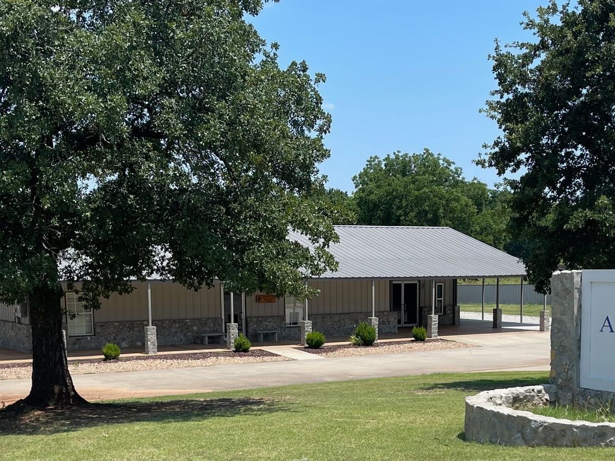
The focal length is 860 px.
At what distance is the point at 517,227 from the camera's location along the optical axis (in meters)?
18.9

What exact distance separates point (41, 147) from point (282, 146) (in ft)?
11.3

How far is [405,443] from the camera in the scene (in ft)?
32.4

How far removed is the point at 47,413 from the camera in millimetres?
14558

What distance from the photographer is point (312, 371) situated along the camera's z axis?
2257 centimetres

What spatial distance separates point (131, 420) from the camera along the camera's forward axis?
13.8 m

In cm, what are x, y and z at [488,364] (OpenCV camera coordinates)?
(507, 373, 2382)

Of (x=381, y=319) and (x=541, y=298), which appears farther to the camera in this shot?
(x=541, y=298)

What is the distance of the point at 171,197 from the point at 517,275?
70.9 ft

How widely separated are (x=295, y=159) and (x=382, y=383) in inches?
270

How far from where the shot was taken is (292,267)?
13996 millimetres

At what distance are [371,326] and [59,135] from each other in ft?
60.4

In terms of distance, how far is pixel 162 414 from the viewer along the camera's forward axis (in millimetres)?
14436

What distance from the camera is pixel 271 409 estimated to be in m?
14.6

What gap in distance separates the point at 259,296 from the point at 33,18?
20.0 metres

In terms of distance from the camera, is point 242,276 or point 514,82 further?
point 514,82

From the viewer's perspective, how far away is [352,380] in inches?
795

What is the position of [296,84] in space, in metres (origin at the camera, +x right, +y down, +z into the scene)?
(-0.18, -2.45, 14.49)

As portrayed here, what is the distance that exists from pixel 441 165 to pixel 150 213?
6480 cm

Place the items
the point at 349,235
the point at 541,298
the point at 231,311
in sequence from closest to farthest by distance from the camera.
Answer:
1. the point at 231,311
2. the point at 349,235
3. the point at 541,298

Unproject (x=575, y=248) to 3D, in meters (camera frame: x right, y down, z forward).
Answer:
(5.42, 0.37, 17.20)

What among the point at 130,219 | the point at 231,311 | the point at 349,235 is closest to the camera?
the point at 130,219

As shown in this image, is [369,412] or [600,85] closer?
[369,412]
